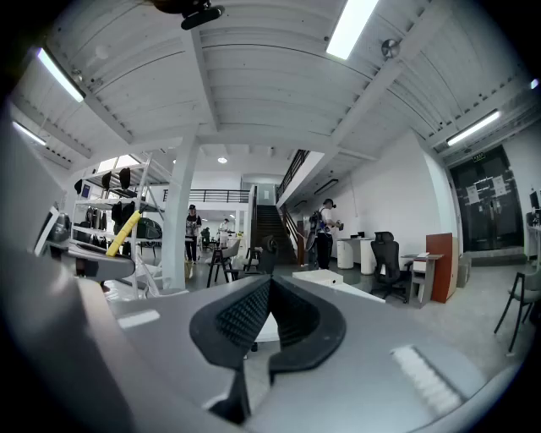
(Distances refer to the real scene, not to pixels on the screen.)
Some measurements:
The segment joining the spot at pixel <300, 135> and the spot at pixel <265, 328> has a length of two hundred thirty-six centimetres.
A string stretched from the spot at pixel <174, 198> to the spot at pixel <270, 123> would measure one hundred eighty-two centimetres.
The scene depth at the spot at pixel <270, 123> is one hundred eighty centimetres.
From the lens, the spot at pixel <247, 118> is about one hundred seventy centimetres away.
